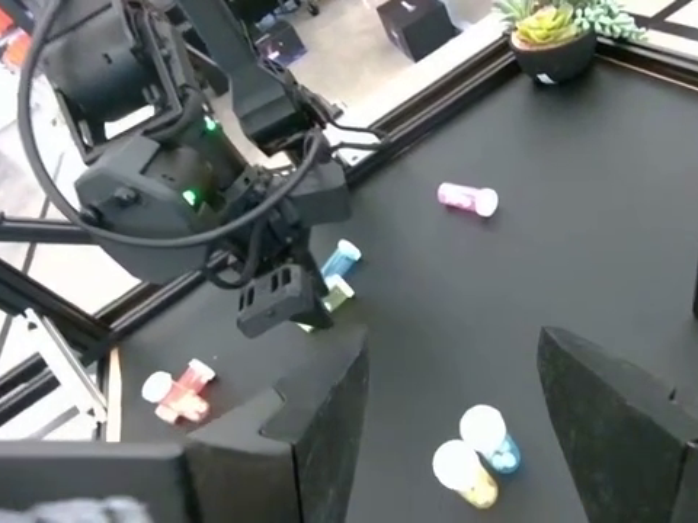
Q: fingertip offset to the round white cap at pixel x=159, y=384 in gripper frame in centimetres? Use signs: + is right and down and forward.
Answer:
(-24.3, 20.2, 27.3)
